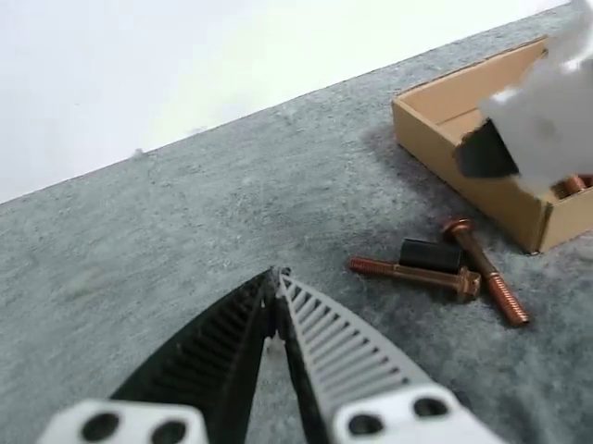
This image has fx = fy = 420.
The cardboard box at pixel (435,139): less than 20 cm from camera? Yes or no?
No
Can you tell how much farther the camera is from the point at (71,136) than from the point at (443,104) in cm?
6.7 cm
what depth is the point at (313,104) at
(in cm)
43.6 cm
Give the depth of the point at (263,123) relative to the camera. (in cm)
43.0 cm
Does the point at (313,154) appear deeper in the image than the point at (348,56)? Yes or no?
No
